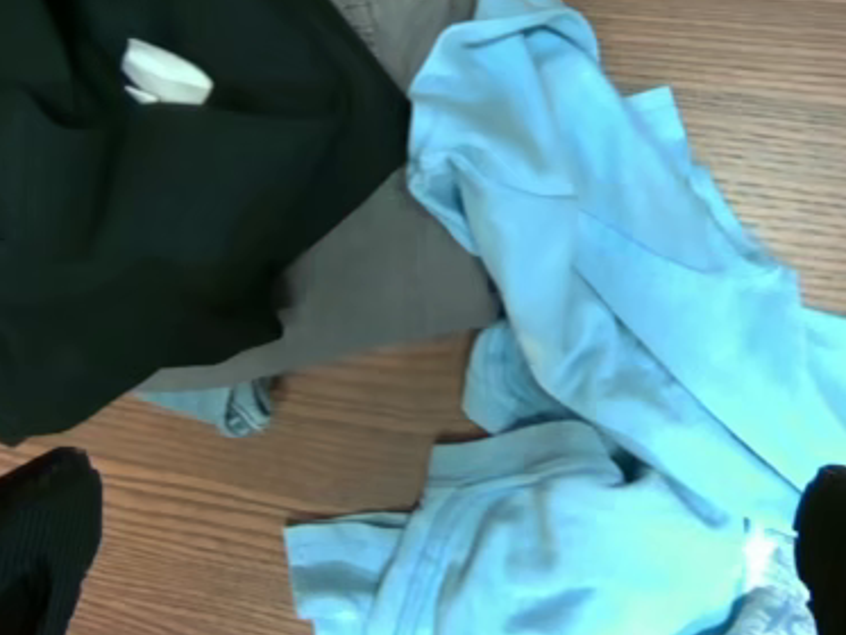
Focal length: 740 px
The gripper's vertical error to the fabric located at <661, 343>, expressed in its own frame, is 10 cm down.
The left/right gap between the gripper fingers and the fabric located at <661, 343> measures 9 cm right.
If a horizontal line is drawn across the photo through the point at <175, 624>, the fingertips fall above it.
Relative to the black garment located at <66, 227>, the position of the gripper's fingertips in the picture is lower.
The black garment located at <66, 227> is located 21 cm from the end effector's fingertips.
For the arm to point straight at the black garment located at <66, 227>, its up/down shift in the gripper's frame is 4 cm down.
